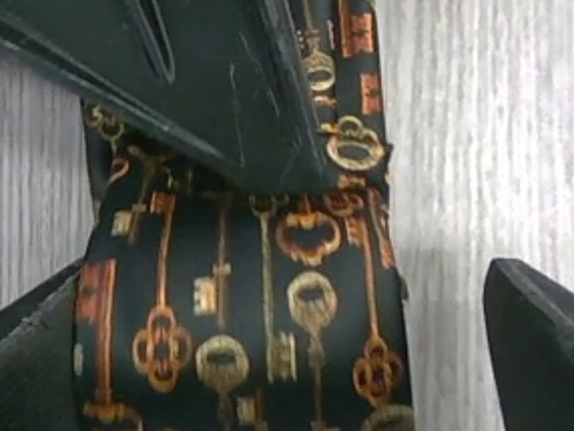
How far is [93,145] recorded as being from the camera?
0.167 metres

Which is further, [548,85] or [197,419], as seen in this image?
[548,85]

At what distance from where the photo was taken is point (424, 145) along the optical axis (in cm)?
17.3

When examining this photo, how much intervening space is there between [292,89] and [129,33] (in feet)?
0.094

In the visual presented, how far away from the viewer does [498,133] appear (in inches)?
6.78

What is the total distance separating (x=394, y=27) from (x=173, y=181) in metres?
0.062

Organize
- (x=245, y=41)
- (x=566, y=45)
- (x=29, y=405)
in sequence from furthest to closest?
(x=566, y=45), (x=245, y=41), (x=29, y=405)

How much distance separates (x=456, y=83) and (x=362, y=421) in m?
0.079

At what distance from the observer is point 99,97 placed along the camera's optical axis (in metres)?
0.134

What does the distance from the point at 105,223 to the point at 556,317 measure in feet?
0.264

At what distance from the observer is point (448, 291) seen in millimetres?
172

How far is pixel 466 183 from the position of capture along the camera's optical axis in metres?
0.172

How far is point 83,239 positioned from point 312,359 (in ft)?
0.220

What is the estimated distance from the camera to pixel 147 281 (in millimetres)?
138

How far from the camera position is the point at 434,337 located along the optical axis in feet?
0.565

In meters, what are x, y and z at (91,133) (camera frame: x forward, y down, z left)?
(0.167, -0.017, 0.041)

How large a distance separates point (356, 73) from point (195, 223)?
45 millimetres

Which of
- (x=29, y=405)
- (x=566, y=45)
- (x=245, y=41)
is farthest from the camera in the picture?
(x=566, y=45)

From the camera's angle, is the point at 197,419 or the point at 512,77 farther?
the point at 512,77

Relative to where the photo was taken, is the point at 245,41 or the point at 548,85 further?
the point at 548,85

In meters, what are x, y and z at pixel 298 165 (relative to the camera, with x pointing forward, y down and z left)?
(0.139, -0.009, -0.002)

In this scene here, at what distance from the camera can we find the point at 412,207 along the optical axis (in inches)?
6.80

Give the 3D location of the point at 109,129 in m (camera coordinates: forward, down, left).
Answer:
(0.163, -0.018, 0.036)
